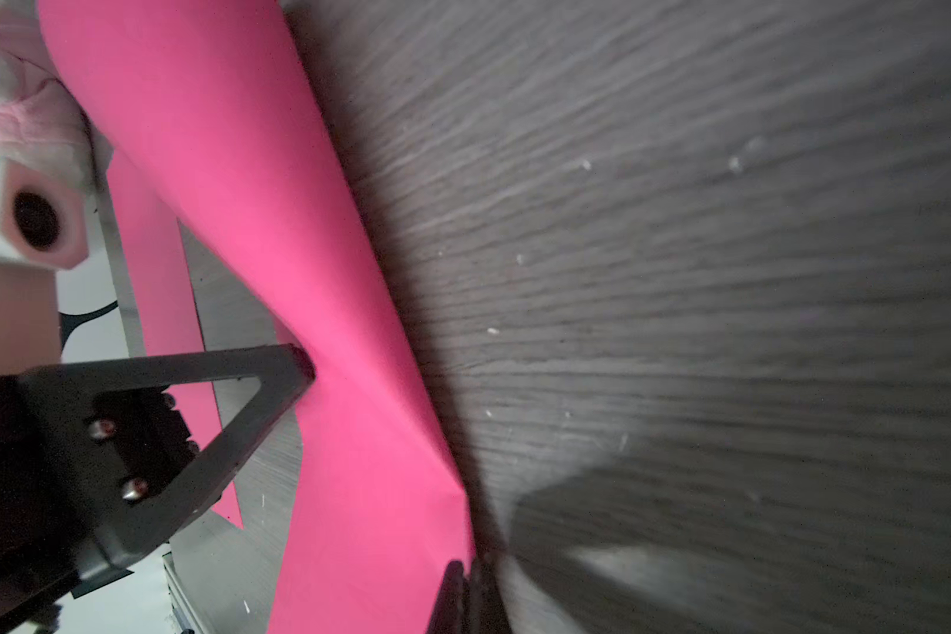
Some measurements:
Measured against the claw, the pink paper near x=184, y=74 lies left.
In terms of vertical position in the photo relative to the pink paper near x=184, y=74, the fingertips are further down.
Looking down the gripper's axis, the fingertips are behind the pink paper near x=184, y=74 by 5.5cm.
